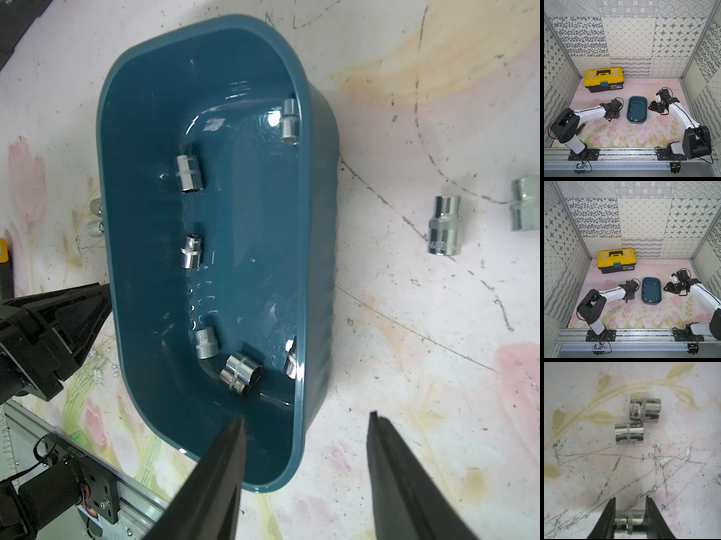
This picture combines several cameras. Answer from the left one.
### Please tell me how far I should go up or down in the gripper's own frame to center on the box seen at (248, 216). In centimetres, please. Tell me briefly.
Move 1.4 cm up.

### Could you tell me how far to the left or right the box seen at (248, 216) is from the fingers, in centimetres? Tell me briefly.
4.3 cm to the left, roughly.

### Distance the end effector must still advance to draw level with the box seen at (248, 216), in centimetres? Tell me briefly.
16.2 cm forward.

